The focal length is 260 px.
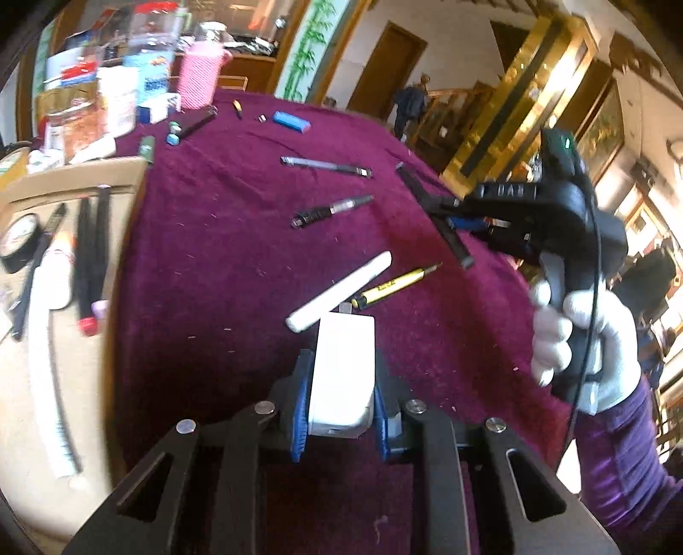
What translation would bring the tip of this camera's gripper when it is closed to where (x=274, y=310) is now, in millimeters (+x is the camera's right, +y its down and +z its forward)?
(-45, -19, 45)

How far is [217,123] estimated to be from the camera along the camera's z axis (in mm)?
346

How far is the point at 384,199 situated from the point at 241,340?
279 mm

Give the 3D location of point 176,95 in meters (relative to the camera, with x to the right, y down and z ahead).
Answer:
(-0.291, -0.339, 0.302)

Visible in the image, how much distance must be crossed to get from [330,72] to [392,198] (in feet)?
3.644

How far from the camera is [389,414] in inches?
2.93

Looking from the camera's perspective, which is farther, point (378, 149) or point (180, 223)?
point (378, 149)

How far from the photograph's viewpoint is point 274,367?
15.0cm

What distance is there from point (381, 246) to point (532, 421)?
0.833ft

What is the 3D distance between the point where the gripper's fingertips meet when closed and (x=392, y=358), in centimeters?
7.0

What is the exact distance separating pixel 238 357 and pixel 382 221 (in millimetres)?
229

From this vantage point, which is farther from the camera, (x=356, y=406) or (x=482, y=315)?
(x=482, y=315)

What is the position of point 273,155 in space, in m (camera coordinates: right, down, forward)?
(-0.093, -0.184, 0.324)

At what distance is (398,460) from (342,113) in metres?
0.791

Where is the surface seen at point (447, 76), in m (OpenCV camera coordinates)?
(2.030, -4.002, 3.461)

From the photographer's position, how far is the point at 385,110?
4.240 m

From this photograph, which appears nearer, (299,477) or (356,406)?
(356,406)

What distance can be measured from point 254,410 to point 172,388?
8.2cm

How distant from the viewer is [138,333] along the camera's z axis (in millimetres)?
124

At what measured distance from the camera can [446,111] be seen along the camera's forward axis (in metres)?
2.780

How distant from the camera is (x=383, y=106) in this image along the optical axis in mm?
4170

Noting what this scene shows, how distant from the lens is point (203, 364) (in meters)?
0.133

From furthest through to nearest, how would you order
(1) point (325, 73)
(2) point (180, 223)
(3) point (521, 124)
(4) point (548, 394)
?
1. (3) point (521, 124)
2. (1) point (325, 73)
3. (4) point (548, 394)
4. (2) point (180, 223)

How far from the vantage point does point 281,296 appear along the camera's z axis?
185 mm

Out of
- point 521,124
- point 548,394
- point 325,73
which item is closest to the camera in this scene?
point 548,394

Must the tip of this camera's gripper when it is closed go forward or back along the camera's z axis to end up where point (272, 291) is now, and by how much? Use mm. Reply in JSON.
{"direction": "forward", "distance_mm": 54}

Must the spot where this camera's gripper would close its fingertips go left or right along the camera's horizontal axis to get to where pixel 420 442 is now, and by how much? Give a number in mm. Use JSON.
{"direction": "right", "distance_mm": 23}
